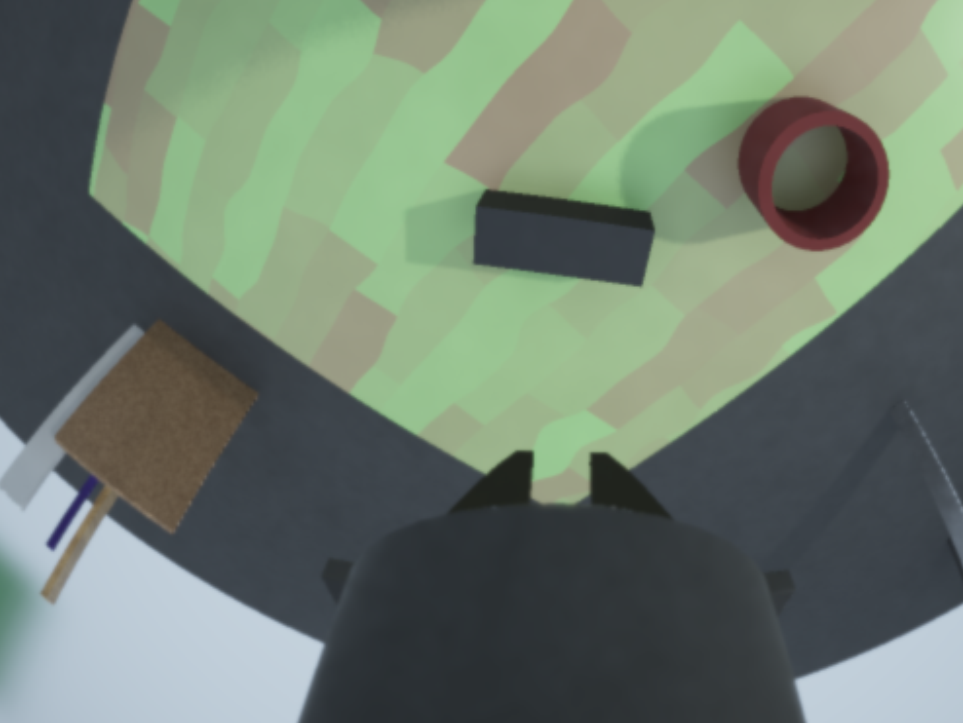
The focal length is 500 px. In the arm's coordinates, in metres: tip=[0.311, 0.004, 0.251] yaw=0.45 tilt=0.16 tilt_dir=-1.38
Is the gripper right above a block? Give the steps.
Block: pixel (562, 236)
Where the gripper would land: (582, 173)
Error right in the image ≈ -0.012 m
Error up in the image ≈ -0.033 m
Image right, in the arm's axes = (cos(yaw), sin(yaw)) = (cos(0.45), sin(0.45)) = (0.900, 0.435)
Image up, in the arm's axes = (-sin(yaw), cos(yaw)) = (-0.435, 0.900)
Move = error right × image right + error up × image up = -0.012 × (0.900, 0.435) + (-0.033) × (-0.435, 0.900) = (0.004, -0.035) m
Goal = tip + move = (0.311, 0.004) + (0.004, -0.035) = (0.315, -0.031) m
Distance to move = √(0.004² + (-0.035)²) = 0.035 m
Lined up (within 0.02 m)? 0.035 ≥ 0.02, so no
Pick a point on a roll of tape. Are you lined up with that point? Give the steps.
Roll of tape: pixel (847, 197)
Where the gripper would land: (582, 173)
Error right in the image ≈ 0.187 m
Error up in the image ≈ 0.005 m, after correcting for the viewing angle (in raw pixels, the point is below the landing spot)
Image right, in the arm's axes = (cos(yaw), sin(yaw)) = (cos(0.45), sin(0.45)) = (0.900, 0.435)
Image up, in the arm's axes = (-sin(yaw), cos(yaw)) = (-0.435, 0.900)
Move = error right × image right + error up × image up = 0.187 × (0.900, 0.435) + 0.005 × (-0.435, 0.900) = (0.166, 0.086) m
Goal = tip + move = (0.311, 0.004) + (0.166, 0.086) = (0.477, 0.090) m
Distance to move = √(0.166² + 0.086²) = 0.187 m
Lined up (within 0.02 m)? 0.187 ≥ 0.02, so no
